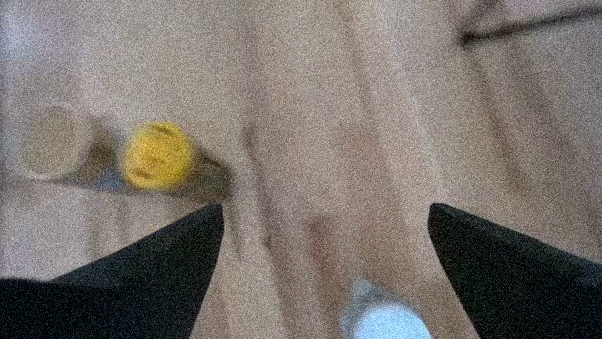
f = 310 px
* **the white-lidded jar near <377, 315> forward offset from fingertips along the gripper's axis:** 4 centimetres.
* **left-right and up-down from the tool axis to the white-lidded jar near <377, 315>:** Right by 4 centimetres, down by 9 centimetres.
